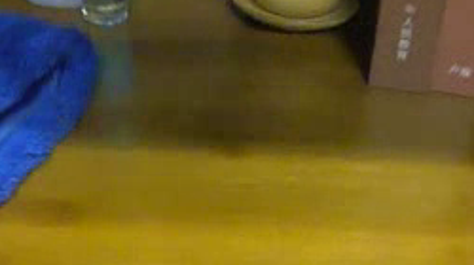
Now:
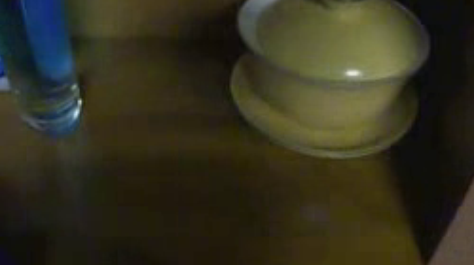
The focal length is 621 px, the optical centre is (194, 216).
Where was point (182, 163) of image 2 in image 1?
[199, 39]
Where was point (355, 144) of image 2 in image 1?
[315, 14]
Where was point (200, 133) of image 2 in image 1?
[211, 30]
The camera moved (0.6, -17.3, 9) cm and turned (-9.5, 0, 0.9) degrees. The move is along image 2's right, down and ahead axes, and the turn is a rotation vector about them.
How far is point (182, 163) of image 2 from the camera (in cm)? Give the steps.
Same point in image 1: (199, 39)
Lens distortion: too large to triangulate
Depth ≈ 28.4 cm
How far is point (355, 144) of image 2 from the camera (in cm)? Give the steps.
Same point in image 1: (315, 14)
Lens distortion: too large to triangulate
Depth ≈ 27.3 cm
